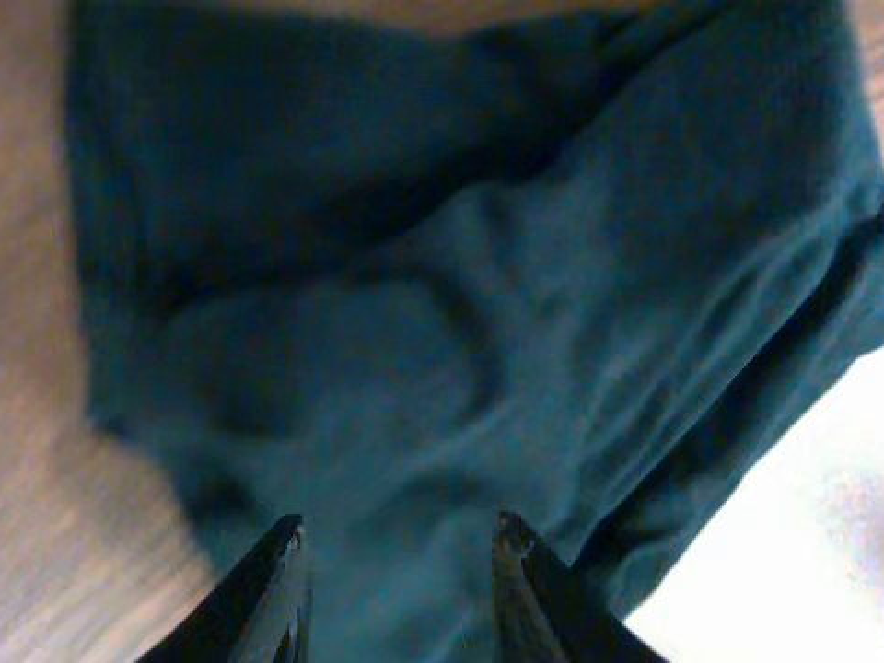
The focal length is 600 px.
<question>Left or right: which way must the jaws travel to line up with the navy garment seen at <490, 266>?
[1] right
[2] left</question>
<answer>1</answer>
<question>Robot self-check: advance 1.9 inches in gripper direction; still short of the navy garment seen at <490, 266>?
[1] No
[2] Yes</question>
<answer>2</answer>
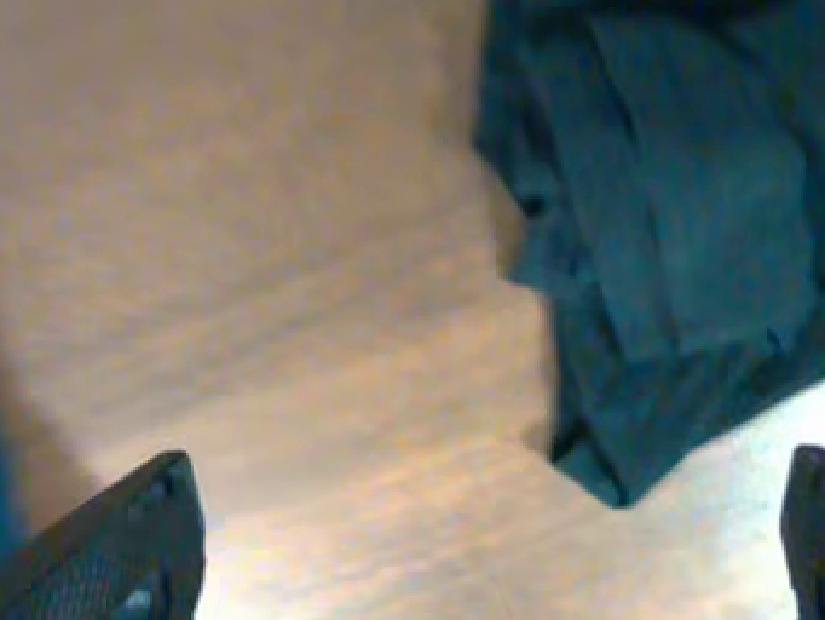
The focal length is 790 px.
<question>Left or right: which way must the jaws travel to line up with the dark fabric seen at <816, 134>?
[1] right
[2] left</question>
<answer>1</answer>
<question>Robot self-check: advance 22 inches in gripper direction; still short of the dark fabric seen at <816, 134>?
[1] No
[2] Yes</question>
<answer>1</answer>
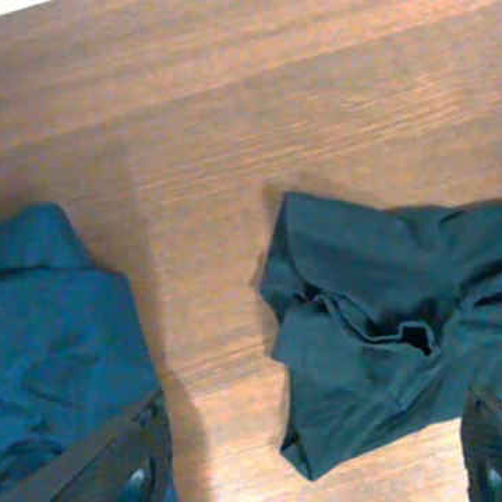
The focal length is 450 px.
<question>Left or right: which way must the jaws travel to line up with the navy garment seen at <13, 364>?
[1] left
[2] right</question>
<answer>1</answer>
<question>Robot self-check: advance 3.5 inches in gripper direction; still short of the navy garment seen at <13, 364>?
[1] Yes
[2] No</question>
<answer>1</answer>
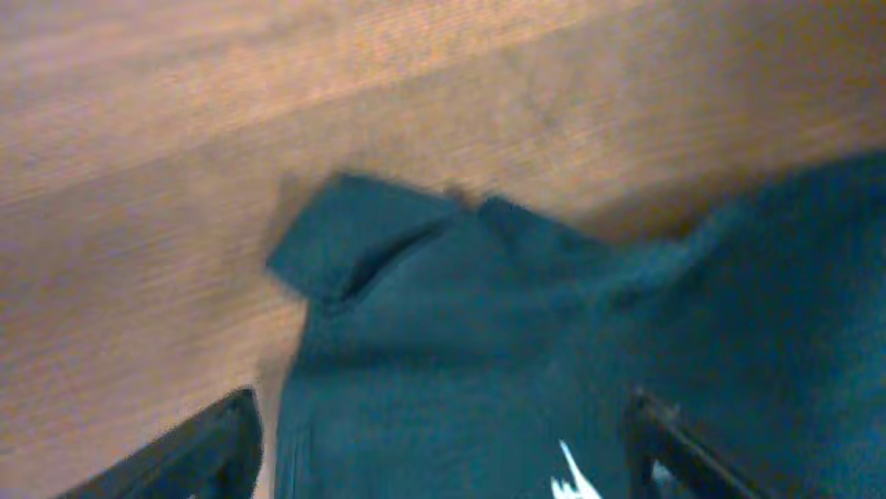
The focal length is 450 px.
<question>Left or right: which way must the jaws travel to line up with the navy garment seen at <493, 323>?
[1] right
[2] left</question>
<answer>1</answer>
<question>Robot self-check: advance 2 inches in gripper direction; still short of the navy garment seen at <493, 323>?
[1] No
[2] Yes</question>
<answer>2</answer>
